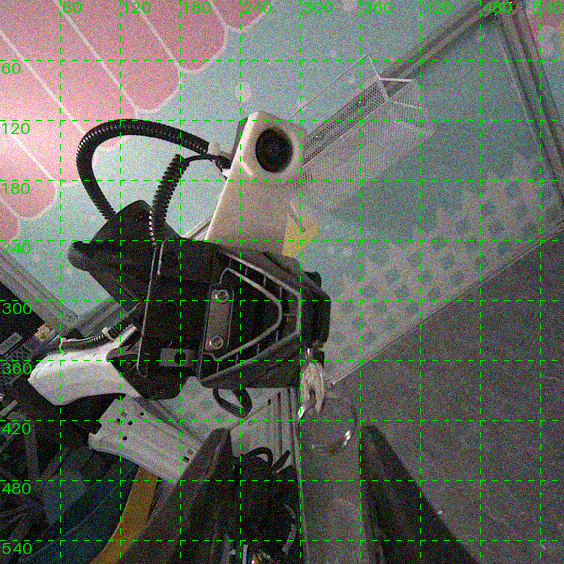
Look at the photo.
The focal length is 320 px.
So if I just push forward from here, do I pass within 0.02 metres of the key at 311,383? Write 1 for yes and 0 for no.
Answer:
1
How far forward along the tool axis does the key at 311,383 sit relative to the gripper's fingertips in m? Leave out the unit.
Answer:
0.025
